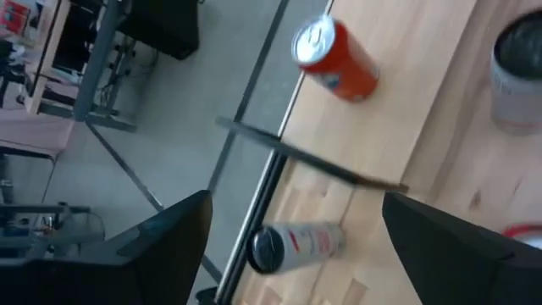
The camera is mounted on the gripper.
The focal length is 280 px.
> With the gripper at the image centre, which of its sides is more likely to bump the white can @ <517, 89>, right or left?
right
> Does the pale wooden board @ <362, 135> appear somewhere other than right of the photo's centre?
no
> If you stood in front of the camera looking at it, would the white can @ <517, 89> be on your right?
no
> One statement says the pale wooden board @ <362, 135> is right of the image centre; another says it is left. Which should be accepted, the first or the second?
the first
